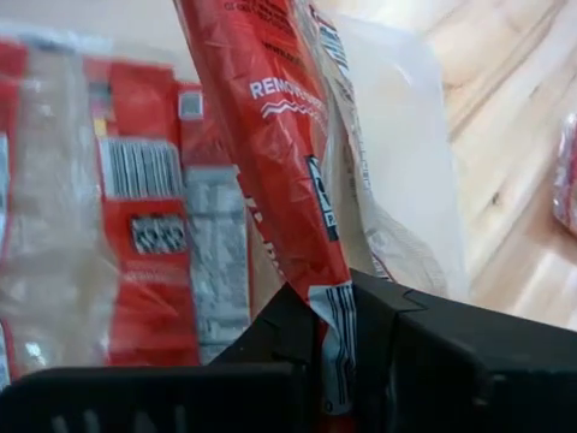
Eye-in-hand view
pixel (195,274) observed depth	0.198 meters.
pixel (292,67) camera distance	0.087 meters.
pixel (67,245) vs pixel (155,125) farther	Pixel (155,125).
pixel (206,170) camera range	0.212 meters.
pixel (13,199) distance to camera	0.177 meters.
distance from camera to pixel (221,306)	0.198 meters.
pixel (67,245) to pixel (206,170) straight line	0.077 meters.
